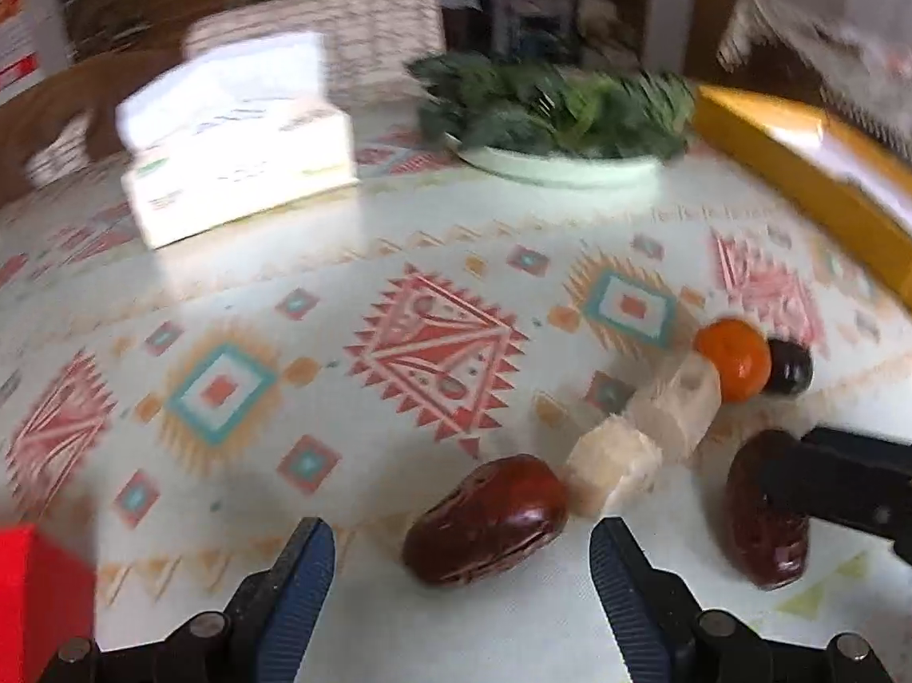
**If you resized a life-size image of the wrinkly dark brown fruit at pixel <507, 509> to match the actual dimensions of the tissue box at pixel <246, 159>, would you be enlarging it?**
yes

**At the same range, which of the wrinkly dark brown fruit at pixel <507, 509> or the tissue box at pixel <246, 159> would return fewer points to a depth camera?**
the wrinkly dark brown fruit

